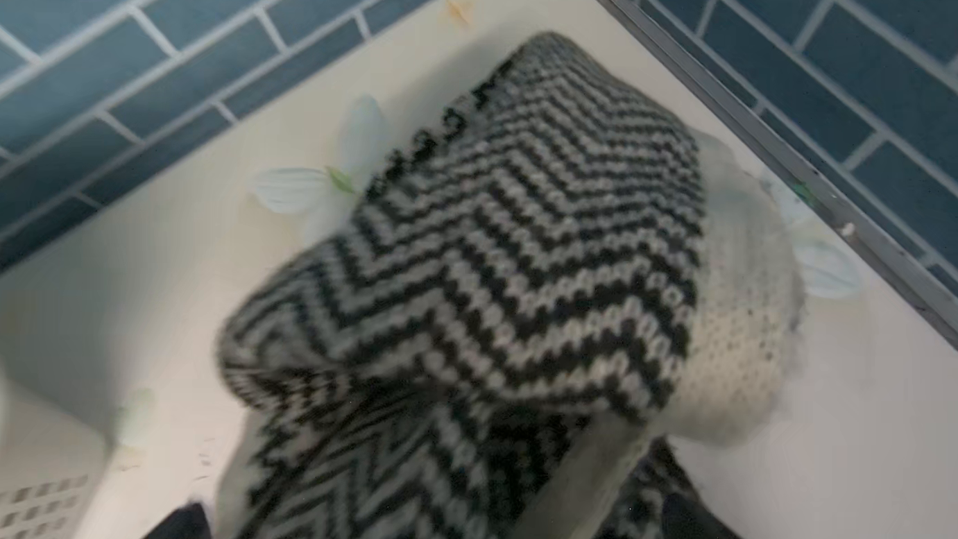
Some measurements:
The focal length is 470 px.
Robot, how far forward along the gripper's axis is the black-and-white knit at (506, 256) from your fingertips (meters)? Return JSON. Answer: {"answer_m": 0.032}
Vertical offset of the black-and-white knit at (506, 256) w.r.t. gripper axis, gripper frame. Report lengths in meters. Return JSON. Count down as positive. Answer: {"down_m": -0.040}
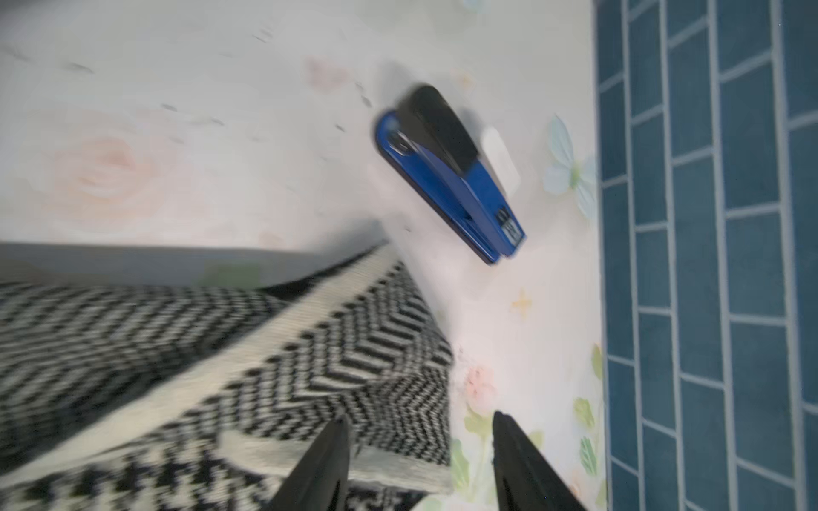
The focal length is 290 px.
Robot, how far forward along the gripper's axis is the blue stapler at (452, 173) from your fingertips (meters)? Return JSON. Answer: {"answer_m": 0.152}
Vertical offset of the blue stapler at (452, 173) w.r.t. gripper axis, gripper frame. Report lengths in meters. Return JSON. Count down as positive. Answer: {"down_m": -0.049}
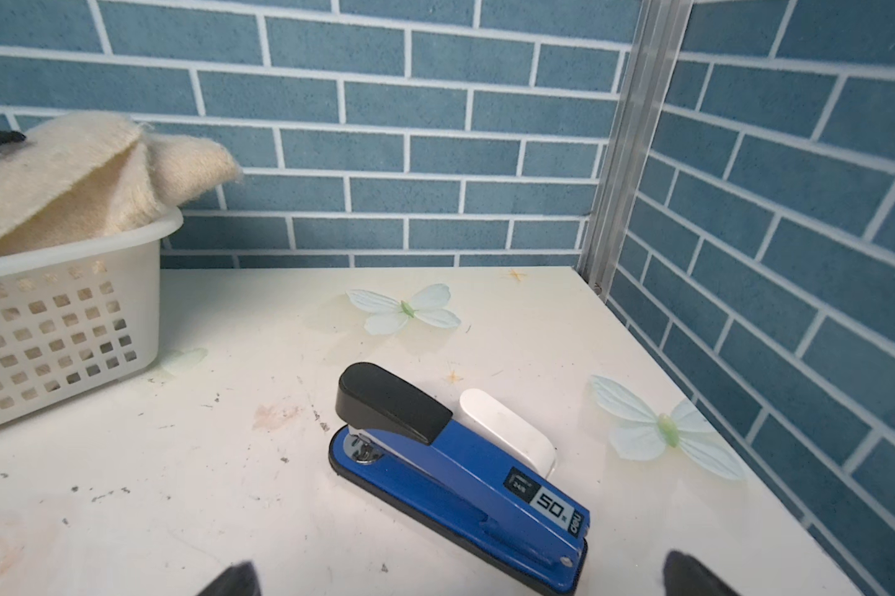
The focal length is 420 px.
Robot, how far forward along the gripper's axis is the folded cream cloth at (41, 172) from your fingertips (meters)? Return JSON. Answer: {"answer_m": 0.187}
Vertical offset of the folded cream cloth at (41, 172) w.r.t. gripper axis, gripper frame. Report lengths in meters. Return JSON. Positive means down. Answer: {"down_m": -0.059}
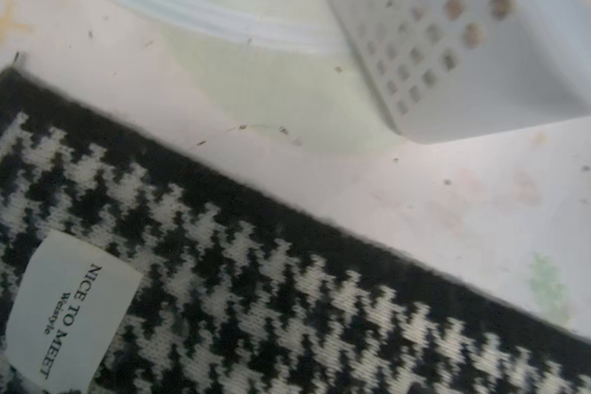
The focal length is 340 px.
Robot, how far forward along the gripper's axis is the white label at (72, 315) from your fingertips (meters)? Return JSON. Answer: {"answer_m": 0.042}
Vertical offset of the white perforated basket at (426, 8) w.r.t. gripper axis, gripper frame. Report lengths in meters. Return JSON. Count down as positive. Answer: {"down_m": -0.089}
